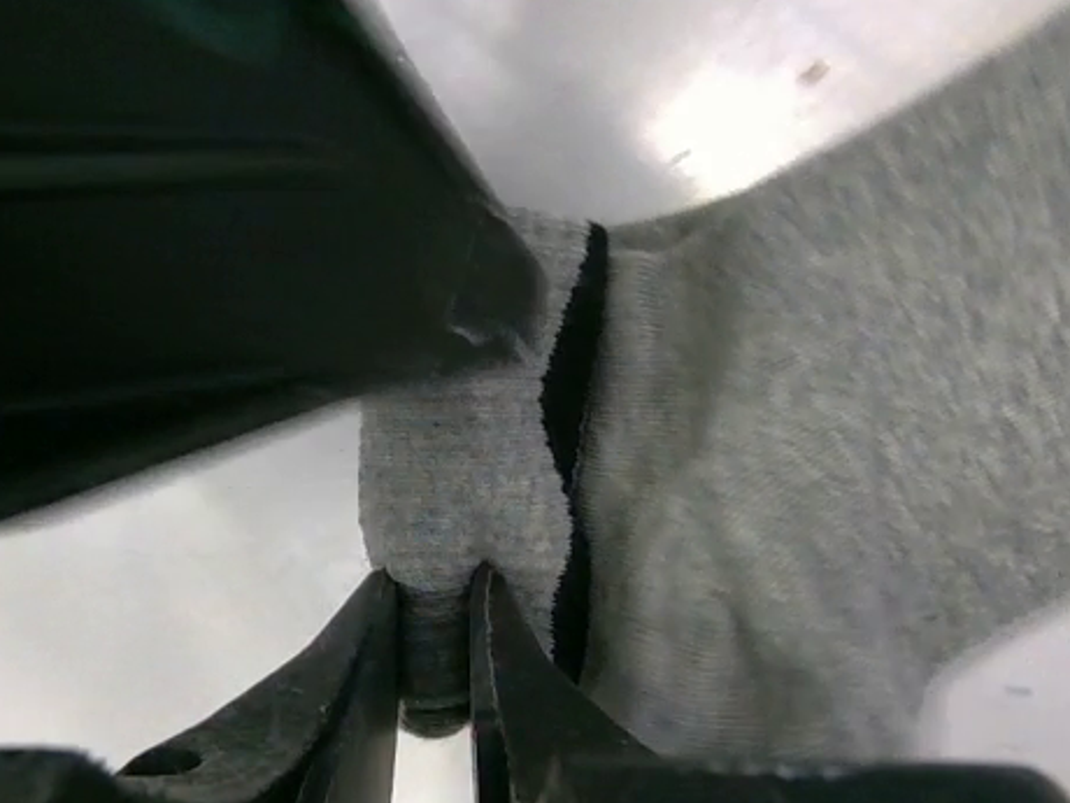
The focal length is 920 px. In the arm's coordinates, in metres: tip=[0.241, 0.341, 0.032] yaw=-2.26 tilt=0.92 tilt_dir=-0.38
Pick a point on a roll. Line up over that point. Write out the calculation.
Roll: pixel (464, 475)
Going straight down, the gripper lands at: (437, 595)
Error right in the picture ≈ 0.007 m
Error up in the picture ≈ 0.020 m
Picture right, in the arm's axes = (cos(yaw), sin(yaw)) = (cos(-2.26), sin(-2.26)) = (-0.636, -0.772)
Picture up, in the arm's axes = (-sin(yaw), cos(yaw)) = (0.772, -0.636)
Move = error right × picture right + error up × picture up = 0.007 × (-0.636, -0.772) + 0.020 × (0.772, -0.636) = (0.011, -0.018) m
Target = tip + move = (0.241, 0.341) + (0.011, -0.018) = (0.252, 0.323) m
Length of the move = √(0.011² + (-0.018)²) = 0.021 m
Lined up before the move (within 0.02 m)? 0.021 ≥ 0.02, so no
